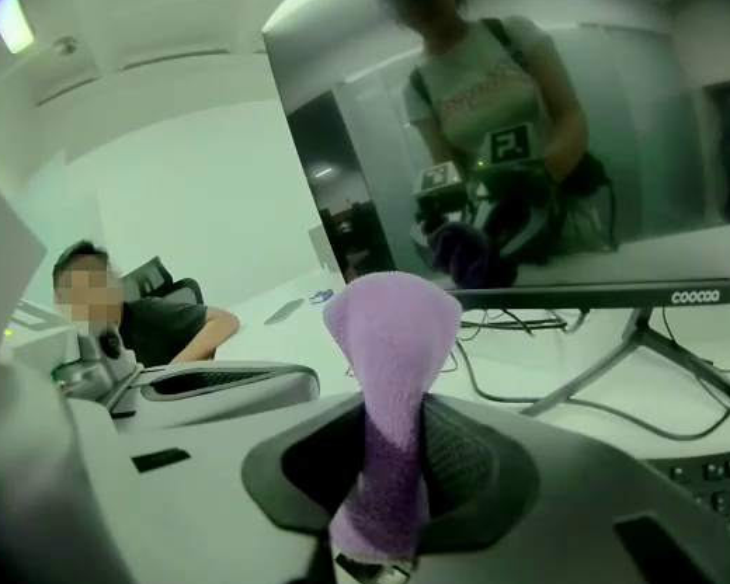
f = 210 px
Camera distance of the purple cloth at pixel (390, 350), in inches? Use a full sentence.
The camera is separated from the purple cloth at pixel (390, 350) by 3.9 in.
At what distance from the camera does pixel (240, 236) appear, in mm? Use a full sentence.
The camera is separated from pixel (240, 236) by 1728 mm.
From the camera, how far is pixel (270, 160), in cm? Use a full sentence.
Pixel (270, 160) appears at a camera distance of 174.7 cm.
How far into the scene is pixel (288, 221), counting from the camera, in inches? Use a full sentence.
The z-distance from the camera to pixel (288, 221) is 73.3 in.
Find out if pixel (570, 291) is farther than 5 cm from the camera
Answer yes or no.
Yes
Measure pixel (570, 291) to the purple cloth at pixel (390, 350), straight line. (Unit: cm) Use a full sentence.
Going straight from pixel (570, 291) to the purple cloth at pixel (390, 350) covers 12.5 cm.
